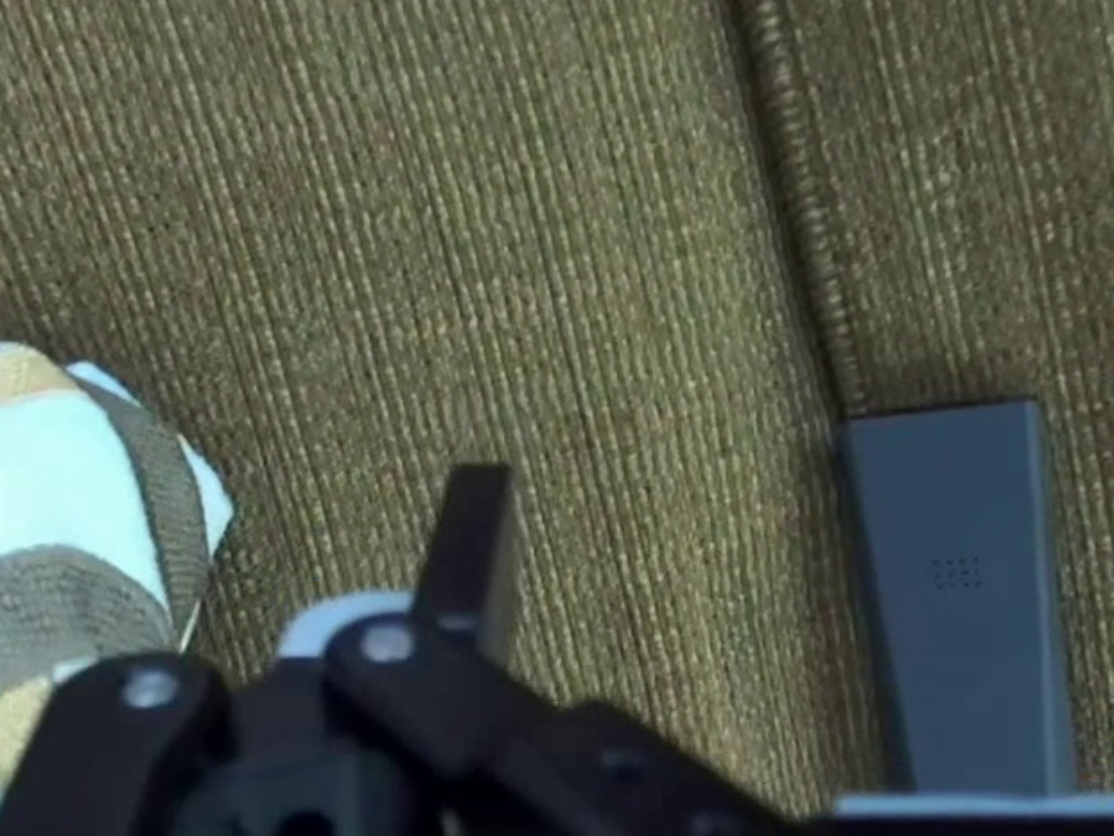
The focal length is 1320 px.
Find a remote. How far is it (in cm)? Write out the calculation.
Position in the image: (960, 600)
Edges: (868, 613), (1057, 596)
Span in the image = sqrt((1057 - 868)**2 + (613 - 596)**2) = 190 px
Real span ~ 4.3 cm
Depth = focal length * real span / span in the image = 1320 * 4.3 / 190 = 29.9 cm
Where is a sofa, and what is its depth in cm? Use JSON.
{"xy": [390, 169], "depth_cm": 29.9}
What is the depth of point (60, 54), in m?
0.296
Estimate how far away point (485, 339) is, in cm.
30.4
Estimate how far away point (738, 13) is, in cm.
30.0
